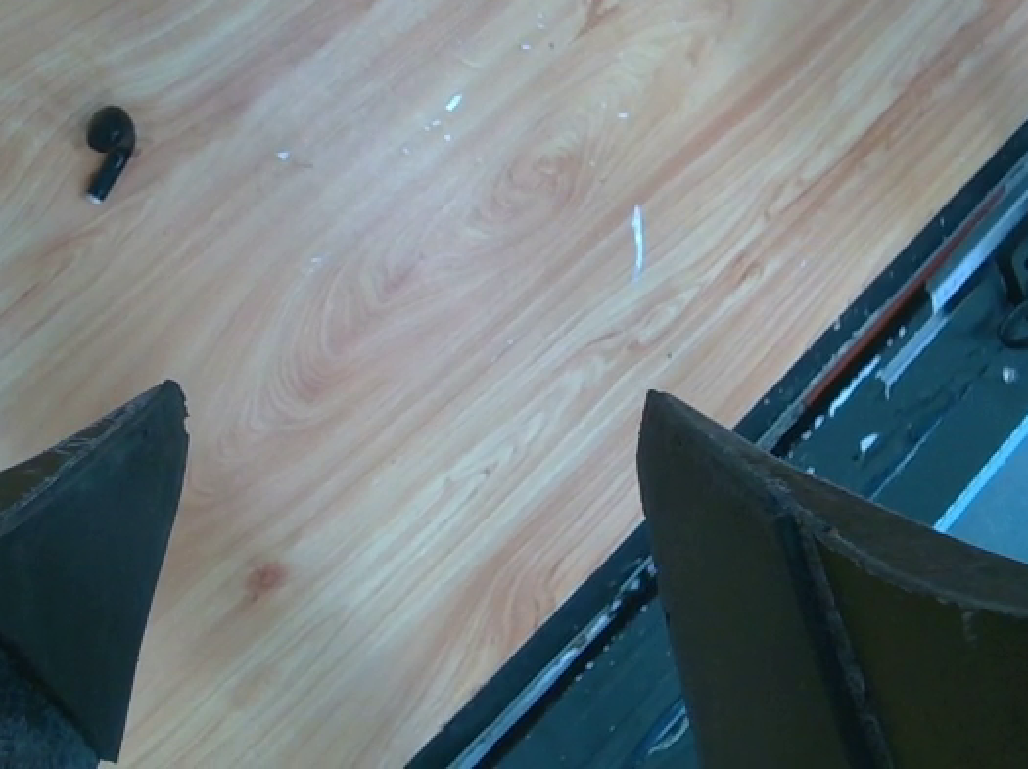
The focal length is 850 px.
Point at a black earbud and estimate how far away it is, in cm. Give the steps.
Location: (112, 134)
Edge pixels: (110, 106), (110, 190)
Span in pixels = 190 - 106 = 84 px
Real span ~ 2.7 cm
Depth = focal length * real span / span in pixels = 850 * 2.7 / 84 = 27.3 cm
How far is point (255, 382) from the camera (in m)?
0.314
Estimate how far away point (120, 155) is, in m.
0.278
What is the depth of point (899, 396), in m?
0.457
